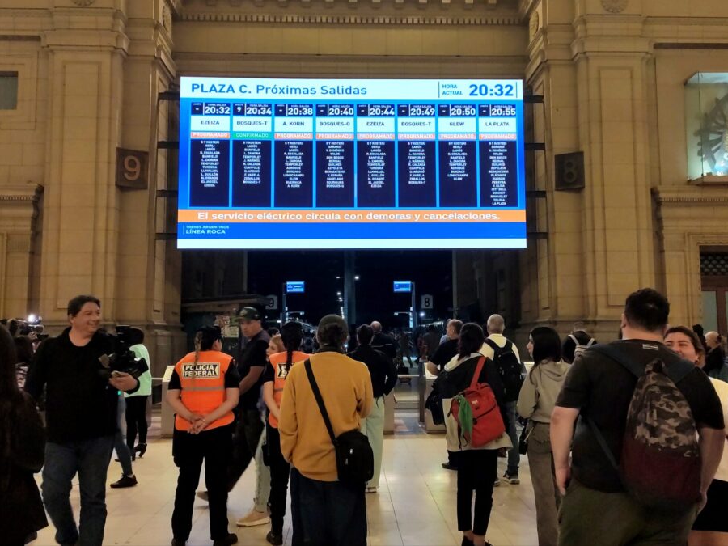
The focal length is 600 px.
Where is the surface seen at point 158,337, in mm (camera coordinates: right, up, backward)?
(-3883, -1219, -11120)

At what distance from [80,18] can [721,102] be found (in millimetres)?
12272

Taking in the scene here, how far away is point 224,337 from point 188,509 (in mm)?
7311

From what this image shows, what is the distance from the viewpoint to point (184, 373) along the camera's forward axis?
4.40m

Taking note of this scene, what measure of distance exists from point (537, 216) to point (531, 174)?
98 centimetres

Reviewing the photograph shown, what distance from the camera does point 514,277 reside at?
1371cm

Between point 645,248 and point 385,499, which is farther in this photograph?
point 645,248

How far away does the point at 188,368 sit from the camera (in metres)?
4.40

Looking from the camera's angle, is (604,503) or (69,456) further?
(69,456)

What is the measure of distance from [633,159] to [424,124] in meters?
3.95

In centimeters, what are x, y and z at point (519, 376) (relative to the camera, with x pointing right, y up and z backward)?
(143, -95, -553)

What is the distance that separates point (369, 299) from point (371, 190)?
1918 cm

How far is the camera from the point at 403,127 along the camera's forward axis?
11.5 m

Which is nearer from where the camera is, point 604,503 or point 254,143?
point 604,503

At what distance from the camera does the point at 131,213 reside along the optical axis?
1112cm

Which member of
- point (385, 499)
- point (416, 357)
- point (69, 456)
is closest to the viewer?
point (69, 456)

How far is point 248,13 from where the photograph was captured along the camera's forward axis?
40.7 ft

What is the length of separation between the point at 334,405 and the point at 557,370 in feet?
6.38

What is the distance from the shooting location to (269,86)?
11376 mm

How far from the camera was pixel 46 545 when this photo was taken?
14.5 ft

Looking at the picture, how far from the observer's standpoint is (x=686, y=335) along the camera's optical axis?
352cm

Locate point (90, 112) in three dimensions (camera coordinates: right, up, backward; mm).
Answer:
(-4969, 2921, -10662)

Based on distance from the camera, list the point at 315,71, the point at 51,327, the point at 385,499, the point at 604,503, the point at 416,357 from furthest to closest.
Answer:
the point at 416,357
the point at 315,71
the point at 51,327
the point at 385,499
the point at 604,503
